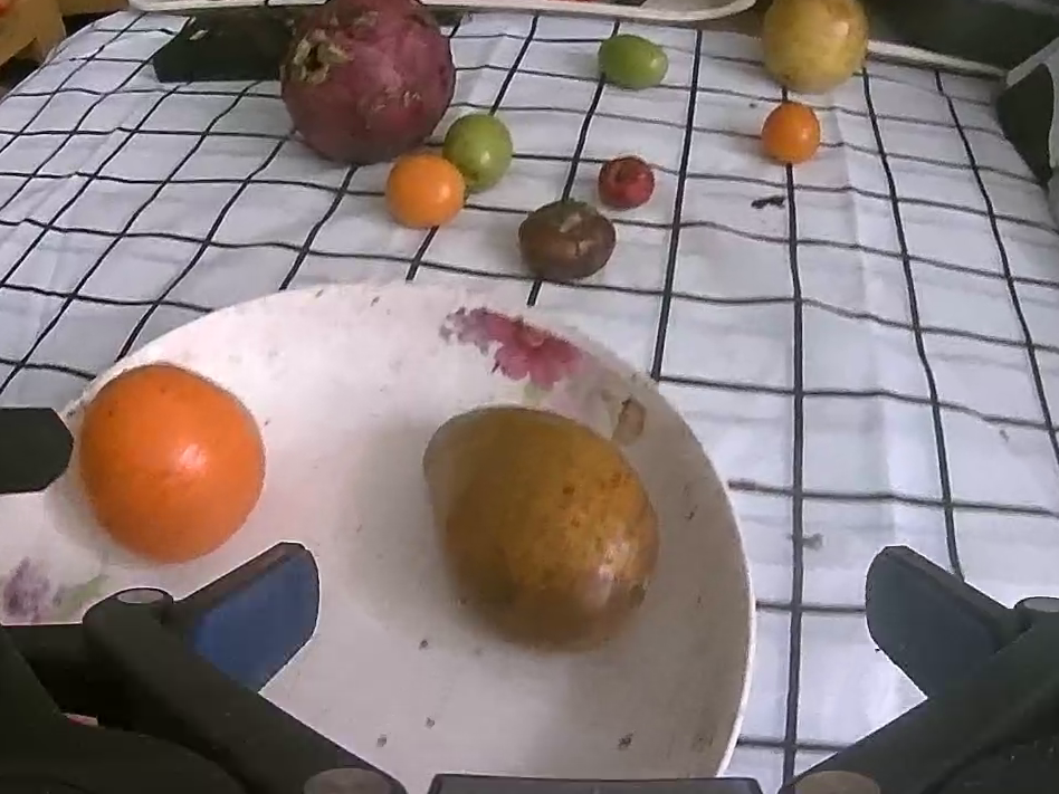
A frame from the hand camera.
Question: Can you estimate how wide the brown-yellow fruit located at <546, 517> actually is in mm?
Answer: The width of the brown-yellow fruit located at <546, 517> is 49mm.

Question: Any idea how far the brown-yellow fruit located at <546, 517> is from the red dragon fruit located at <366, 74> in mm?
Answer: The vector from the brown-yellow fruit located at <546, 517> to the red dragon fruit located at <366, 74> has a length of 210mm.

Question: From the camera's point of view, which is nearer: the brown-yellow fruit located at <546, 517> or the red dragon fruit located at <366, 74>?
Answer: Of the brown-yellow fruit located at <546, 517> and the red dragon fruit located at <366, 74>, the one in front from the camera's view is the brown-yellow fruit.

